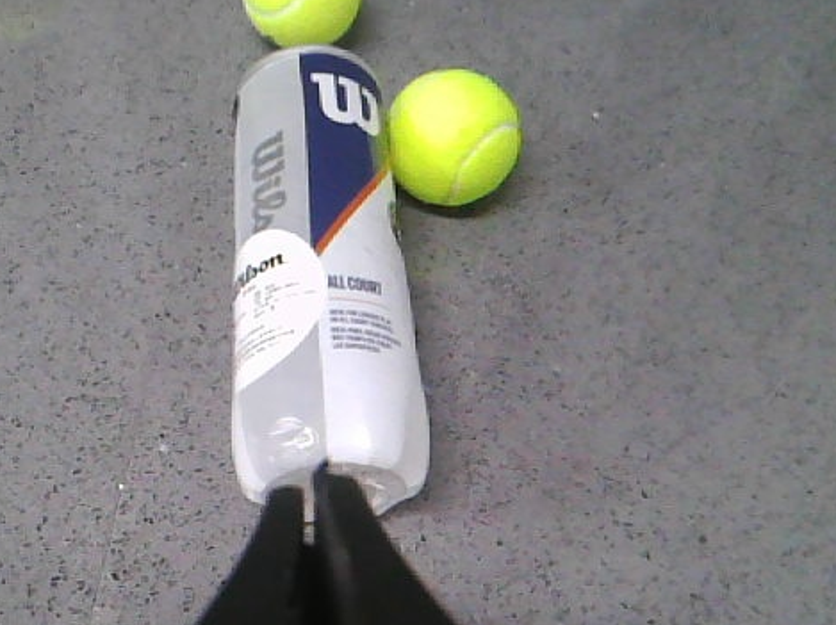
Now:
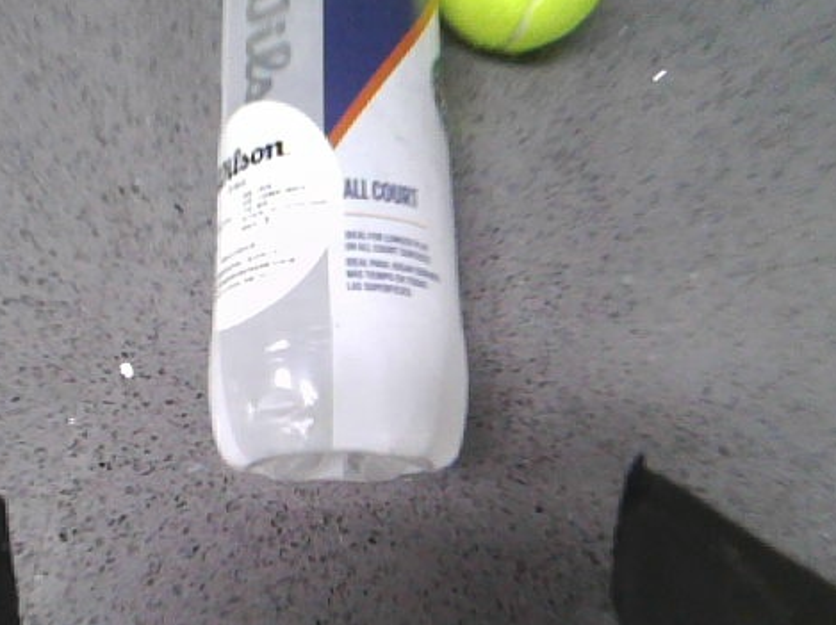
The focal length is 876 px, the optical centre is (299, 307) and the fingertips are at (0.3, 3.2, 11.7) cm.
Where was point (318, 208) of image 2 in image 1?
[309, 296]
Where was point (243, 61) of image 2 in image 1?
[250, 206]
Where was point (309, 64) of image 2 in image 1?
[298, 203]
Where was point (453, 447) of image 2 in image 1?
[420, 472]
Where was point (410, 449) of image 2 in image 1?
[385, 461]
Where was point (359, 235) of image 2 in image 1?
[339, 312]
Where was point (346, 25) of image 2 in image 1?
[325, 176]
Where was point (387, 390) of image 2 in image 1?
[365, 417]
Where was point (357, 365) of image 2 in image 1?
[342, 399]
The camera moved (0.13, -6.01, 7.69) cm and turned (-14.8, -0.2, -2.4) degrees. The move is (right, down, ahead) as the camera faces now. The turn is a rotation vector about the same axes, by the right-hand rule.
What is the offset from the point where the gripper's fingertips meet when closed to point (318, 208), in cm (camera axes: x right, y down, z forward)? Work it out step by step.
Match in image 1: (309, 296)
Lens distortion: small
Corrected for the turn = (309, 296) rotated by (14.8, 0.2, 2.4) degrees = (318, 64)
Shift in y = 64 − 208 = -144 px
Pixels from centre = 64 − 307 = -243 px
Depth = (focal length × move down − pixels from centre × move ahead) ÷ shift = (876 × (-6.01) − (-243) × 7.69) ÷ (-144) = (-5264.76 − (-1868.67)) ÷ (-144) = -3396.09 ÷ (-144) = 23.6 cm
Right of the camera = (x − centre x) × depth ÷ focal length = (318 − 299) × 23.6 ÷ 876 = 0.5 cm
Down from the camera = (y − centre y) × depth ÷ focal length = (208 − 307) × 23.6 ÷ 876 = -2.7 cm
From the fingertips = (right, down, depth) − fingertips = (0.5, -2.7, 23.6) − (0.3, 3.2, 11.7) = (0.2, -5.9, 11.9) cm
If I closed now, would that point be between the fingertips? no
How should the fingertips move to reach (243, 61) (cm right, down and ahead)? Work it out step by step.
Match in image 1: (250, 206)
Lens distortion: small
Corrected for the turn = (250, 206) rotated by (14.8, 0.2, 2.4) degrees = (259, -38)
Shift in y = -38 − 61 = -99 px
Pixels from centre = -38 − 307 = -345 px
Depth = (focal length × move down − pixels from centre × move ahead) ÷ shift = (876 × (-6.01) − (-345) × 7.69) ÷ (-99) = (-5264.76 − (-2653.05)) ÷ (-99) = -2611.71 ÷ (-99) = 26.4 cm
Right of the camera = (x − centre x) × depth ÷ focal length = (243 − 299) × 26.4 ÷ 876 = -1.7 cm
Down from the camera = (y − centre y) × depth ÷ focal length = (61 − 307) × 26.4 ÷ 876 = -7.4 cm
From the fingertips = (right, down, depth) − fingertips = (-1.7, -7.4, 26.4) − (0.3, 3.2, 11.7) = (-2.0, -10.6, 14.7) cm
If I closed now, would that point be between the fingertips? no
